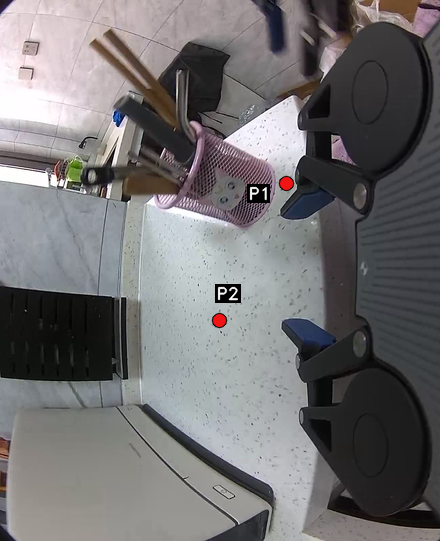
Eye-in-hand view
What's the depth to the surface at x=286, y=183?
Approx. 23.2 cm.

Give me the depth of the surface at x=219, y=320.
Approx. 29.1 cm.

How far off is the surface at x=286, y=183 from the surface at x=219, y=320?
Approx. 16.9 cm.

